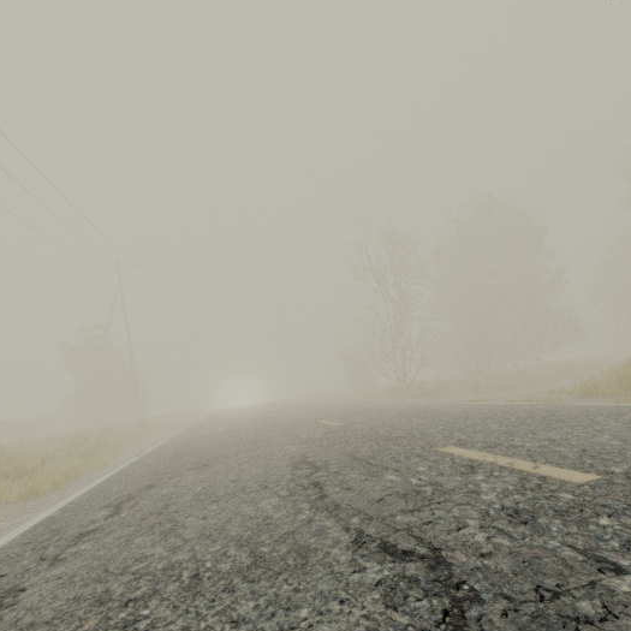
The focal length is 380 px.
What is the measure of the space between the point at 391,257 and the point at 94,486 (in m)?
20.6

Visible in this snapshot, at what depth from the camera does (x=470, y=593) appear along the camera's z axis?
1152mm

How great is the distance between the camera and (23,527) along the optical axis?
10.9 feet

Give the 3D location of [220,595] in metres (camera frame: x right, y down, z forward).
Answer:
(-0.37, 1.09, 1.44)

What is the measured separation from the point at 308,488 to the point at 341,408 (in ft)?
30.6

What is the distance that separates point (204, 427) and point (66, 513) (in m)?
9.58

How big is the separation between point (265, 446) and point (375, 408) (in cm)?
529

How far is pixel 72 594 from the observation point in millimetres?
1718

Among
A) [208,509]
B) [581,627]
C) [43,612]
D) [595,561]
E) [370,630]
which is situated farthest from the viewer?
[208,509]

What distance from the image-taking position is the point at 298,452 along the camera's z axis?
14.5ft

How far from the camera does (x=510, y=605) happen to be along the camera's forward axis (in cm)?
106

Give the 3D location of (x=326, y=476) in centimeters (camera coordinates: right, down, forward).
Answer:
(9, 131, 303)

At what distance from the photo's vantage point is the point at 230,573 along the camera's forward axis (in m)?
1.61

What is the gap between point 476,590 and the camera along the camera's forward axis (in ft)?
3.80

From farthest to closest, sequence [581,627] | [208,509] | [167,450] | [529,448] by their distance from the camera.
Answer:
[167,450] > [529,448] > [208,509] > [581,627]

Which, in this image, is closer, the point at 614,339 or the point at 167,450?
the point at 167,450

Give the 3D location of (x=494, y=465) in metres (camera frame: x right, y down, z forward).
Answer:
(1.25, 1.05, 2.55)

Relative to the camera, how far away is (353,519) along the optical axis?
1968 millimetres

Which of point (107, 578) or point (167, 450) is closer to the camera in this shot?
point (107, 578)

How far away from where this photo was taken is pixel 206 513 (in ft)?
8.52

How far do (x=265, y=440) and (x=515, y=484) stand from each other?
460 centimetres

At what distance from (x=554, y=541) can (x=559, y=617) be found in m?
0.48

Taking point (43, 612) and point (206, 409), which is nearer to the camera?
point (43, 612)
